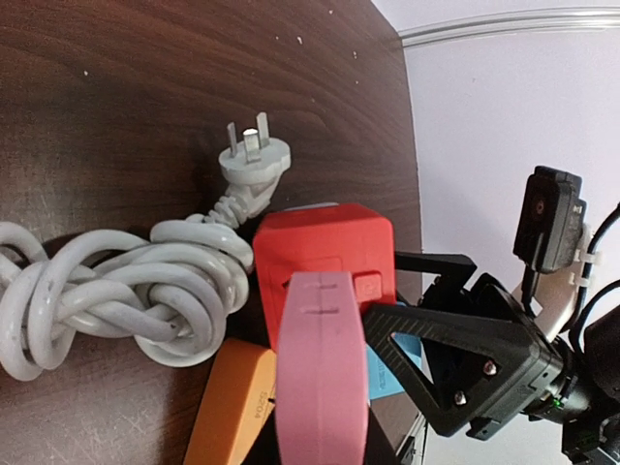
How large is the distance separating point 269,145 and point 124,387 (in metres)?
0.13

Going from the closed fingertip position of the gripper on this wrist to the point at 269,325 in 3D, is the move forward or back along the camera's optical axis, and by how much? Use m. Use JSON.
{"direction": "forward", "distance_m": 0.045}

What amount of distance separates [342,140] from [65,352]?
0.27 m

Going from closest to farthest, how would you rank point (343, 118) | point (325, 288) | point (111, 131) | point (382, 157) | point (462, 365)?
point (325, 288) → point (111, 131) → point (462, 365) → point (343, 118) → point (382, 157)

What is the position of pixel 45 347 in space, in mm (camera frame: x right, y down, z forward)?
(-75, 29, 65)

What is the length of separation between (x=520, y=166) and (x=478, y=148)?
82 millimetres

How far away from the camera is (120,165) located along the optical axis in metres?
0.12

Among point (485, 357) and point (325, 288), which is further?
point (485, 357)

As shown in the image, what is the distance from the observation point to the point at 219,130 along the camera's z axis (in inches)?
6.62

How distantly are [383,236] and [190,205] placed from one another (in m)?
0.09

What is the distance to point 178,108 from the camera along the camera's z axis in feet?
0.47

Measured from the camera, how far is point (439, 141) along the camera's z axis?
54.3 cm

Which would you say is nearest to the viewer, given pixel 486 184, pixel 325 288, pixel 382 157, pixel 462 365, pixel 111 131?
pixel 325 288

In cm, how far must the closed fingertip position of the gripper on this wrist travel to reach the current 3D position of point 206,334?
4.8

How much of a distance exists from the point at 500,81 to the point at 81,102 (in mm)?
606

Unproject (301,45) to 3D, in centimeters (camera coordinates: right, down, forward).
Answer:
(-1.3, -16.2, 23.5)

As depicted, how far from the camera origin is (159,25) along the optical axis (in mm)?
127

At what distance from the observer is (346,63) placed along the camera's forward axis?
0.30 meters

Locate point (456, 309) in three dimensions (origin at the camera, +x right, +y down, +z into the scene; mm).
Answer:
(93, 45, 203)

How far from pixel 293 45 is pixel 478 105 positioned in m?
0.42

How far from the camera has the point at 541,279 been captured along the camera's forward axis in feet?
0.52

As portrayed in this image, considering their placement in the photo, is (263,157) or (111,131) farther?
(263,157)

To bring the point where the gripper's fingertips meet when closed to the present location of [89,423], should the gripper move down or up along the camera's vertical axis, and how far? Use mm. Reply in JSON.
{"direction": "down", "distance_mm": 24}

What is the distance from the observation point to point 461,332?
0.13 meters

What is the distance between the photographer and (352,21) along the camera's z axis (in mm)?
321

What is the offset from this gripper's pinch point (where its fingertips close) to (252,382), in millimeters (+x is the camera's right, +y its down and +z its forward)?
(-33, 14, 52)

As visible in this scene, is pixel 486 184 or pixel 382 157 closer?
pixel 382 157
